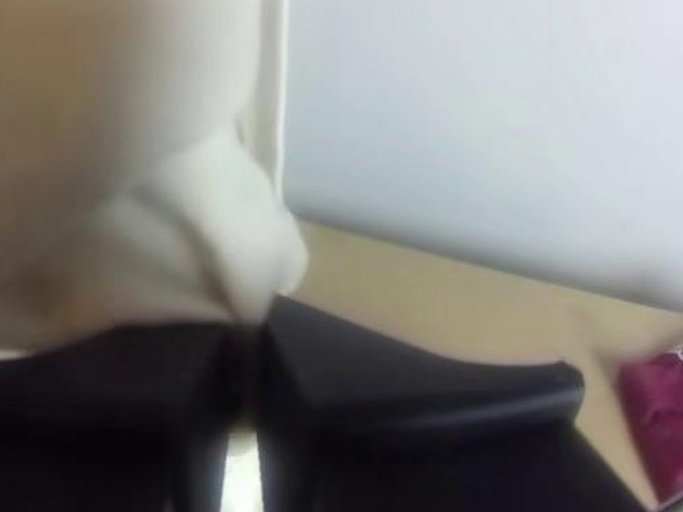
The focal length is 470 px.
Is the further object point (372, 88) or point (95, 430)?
point (372, 88)

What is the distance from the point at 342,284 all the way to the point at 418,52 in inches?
10.97

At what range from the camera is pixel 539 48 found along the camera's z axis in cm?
45.5

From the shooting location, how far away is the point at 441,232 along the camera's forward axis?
2.122ft

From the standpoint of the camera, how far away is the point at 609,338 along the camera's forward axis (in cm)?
42.4

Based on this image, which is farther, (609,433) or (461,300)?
(461,300)

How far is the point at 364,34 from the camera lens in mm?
521

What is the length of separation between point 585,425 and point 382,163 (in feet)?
1.36

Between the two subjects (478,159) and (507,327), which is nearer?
(507,327)

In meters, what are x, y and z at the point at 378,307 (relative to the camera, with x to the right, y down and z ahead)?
(0.037, 0.051, 0.468)

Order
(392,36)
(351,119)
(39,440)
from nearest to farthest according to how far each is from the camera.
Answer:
(39,440) → (392,36) → (351,119)

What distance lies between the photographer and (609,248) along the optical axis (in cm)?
55.9

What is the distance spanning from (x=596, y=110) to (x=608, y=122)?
0.02 meters

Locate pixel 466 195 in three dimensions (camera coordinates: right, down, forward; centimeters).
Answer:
(16.5, -7.5, 60.1)

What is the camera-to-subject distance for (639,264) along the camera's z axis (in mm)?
553

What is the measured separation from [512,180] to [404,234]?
0.589ft

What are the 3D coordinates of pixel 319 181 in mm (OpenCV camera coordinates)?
(-31, -108, 675)

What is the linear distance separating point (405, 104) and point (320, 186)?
0.19 meters

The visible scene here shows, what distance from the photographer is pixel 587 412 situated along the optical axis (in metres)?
0.36

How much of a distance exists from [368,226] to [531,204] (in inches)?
9.40

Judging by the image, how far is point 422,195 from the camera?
0.63 m

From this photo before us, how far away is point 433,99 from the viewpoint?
0.54 meters

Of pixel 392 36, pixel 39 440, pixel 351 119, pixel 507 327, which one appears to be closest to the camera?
pixel 39 440
